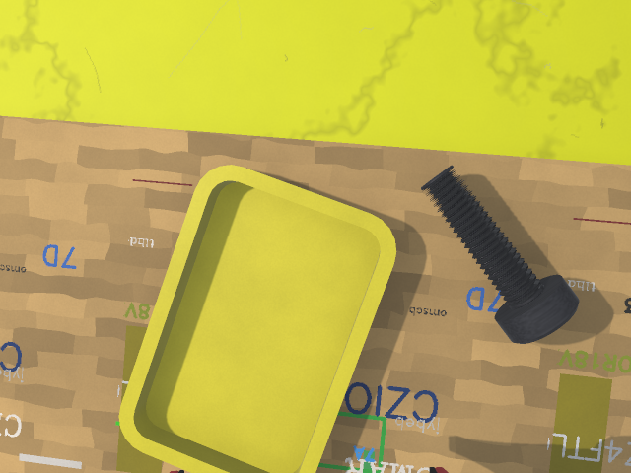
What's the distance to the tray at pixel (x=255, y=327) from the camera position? 240 millimetres or so.
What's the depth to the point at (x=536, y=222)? Around 229 millimetres.
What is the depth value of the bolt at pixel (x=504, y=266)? Roughly 211 millimetres from the viewpoint.
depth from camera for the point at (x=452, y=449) Its depth is about 237 millimetres.
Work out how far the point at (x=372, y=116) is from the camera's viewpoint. Somewhere near 236 millimetres.
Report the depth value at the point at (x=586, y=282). 228 millimetres from the camera.
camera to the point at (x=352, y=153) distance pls 236 millimetres from the camera.
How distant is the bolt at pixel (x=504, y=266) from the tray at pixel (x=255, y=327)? Around 106 millimetres, point to point.
